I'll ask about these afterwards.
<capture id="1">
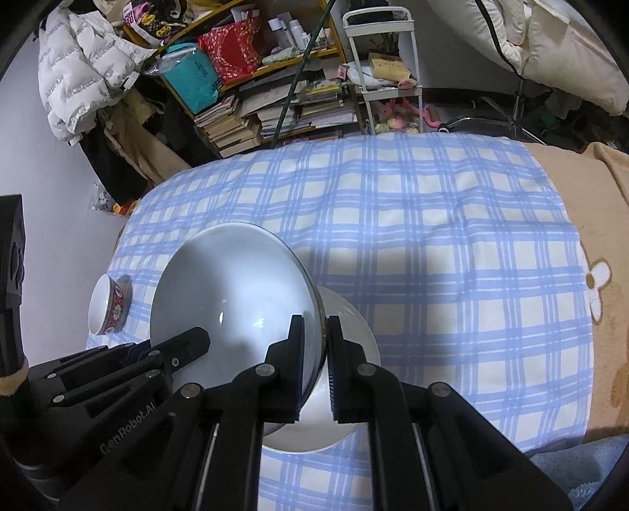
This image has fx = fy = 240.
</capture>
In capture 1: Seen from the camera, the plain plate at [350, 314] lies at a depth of 169 millimeters.
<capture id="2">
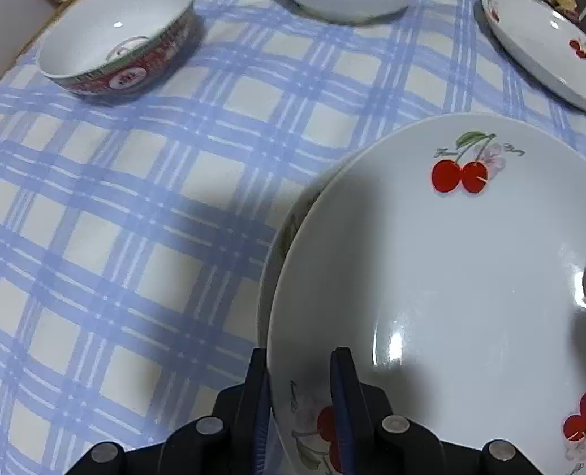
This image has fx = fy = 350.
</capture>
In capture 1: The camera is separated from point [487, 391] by 148 millimeters.
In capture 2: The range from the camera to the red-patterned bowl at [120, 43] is 214 millimeters.
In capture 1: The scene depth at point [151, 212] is 435 millimeters.
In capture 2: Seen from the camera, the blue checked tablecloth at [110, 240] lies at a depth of 172 millimeters.
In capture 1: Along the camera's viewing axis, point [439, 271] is 211 millimeters out.
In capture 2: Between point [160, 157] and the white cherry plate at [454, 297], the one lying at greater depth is point [160, 157].
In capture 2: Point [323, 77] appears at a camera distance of 212 millimeters.
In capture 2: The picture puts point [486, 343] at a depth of 138 millimeters.
